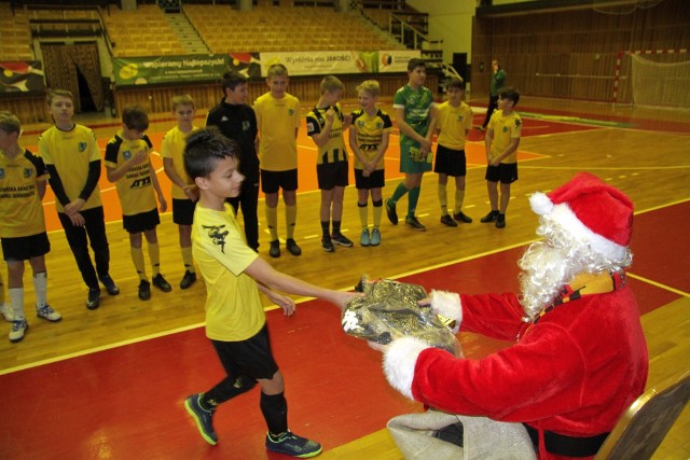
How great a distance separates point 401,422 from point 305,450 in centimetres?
115

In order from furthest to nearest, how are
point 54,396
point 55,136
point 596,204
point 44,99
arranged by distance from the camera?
point 44,99 > point 55,136 > point 54,396 > point 596,204

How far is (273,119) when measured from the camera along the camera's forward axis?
5742 millimetres

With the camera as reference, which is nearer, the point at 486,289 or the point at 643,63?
the point at 486,289

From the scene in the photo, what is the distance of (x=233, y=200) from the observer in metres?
5.24

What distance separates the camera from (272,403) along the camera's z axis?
8.93 feet

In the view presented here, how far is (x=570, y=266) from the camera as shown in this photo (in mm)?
1688

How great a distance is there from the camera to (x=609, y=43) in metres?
20.8

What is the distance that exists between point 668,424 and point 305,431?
2.01 metres

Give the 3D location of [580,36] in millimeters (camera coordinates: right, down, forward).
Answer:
(10156, -8366, 21797)

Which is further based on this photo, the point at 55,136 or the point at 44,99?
the point at 44,99

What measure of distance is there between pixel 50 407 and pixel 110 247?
318 cm

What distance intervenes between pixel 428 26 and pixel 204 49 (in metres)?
13.2

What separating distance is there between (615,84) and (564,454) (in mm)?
22287

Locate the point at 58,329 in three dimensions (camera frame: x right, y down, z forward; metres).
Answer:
(-2.47, 0.86, 4.36)

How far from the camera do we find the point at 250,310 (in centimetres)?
260

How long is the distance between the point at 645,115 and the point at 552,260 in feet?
59.7

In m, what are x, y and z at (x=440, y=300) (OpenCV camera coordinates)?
(0.41, 0.30, 2.16)

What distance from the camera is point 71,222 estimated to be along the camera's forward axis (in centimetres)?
455

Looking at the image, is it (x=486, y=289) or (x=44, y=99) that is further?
(x=44, y=99)

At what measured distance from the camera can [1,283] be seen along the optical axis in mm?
4566

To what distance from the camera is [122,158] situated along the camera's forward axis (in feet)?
15.5

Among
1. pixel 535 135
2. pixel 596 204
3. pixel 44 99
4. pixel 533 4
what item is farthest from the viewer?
pixel 533 4
